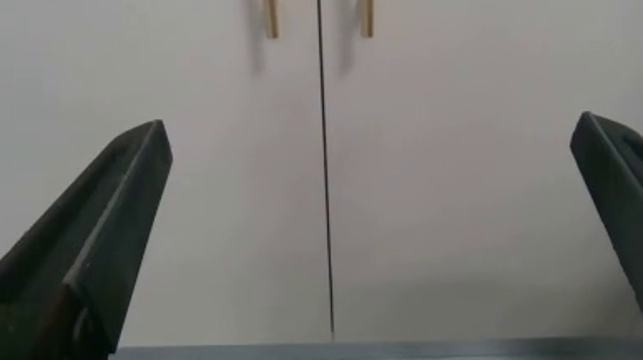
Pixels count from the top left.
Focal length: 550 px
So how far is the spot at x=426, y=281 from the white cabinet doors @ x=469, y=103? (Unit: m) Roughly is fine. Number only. 0.25
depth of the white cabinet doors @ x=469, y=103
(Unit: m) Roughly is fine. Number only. 0.49
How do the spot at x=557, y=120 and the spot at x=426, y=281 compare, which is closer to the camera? spot at x=557, y=120
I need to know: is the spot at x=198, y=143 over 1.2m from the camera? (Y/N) N
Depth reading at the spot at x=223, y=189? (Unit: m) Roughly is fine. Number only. 0.56
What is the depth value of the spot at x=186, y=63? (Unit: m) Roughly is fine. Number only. 0.47
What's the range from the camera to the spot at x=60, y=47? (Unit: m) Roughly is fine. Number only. 0.46
